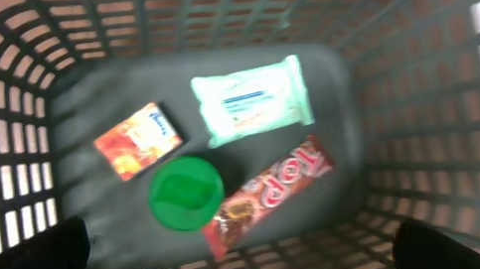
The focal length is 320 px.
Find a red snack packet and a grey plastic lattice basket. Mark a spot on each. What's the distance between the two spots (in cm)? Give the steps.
Red snack packet: pixel (290, 175), depth ≈ 37.8 cm
Grey plastic lattice basket: pixel (63, 23), depth ≈ 26.2 cm
Difference across the image ≈ 24.9 cm
Depth difference = 37.8 − 26.2 = 11.6 cm
Total distance = √(difference across the image² + depth difference²) = √(24.9² + 11.6²) = 27.5 cm
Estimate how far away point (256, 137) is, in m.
0.387
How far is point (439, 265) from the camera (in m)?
0.075
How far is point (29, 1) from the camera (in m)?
0.225
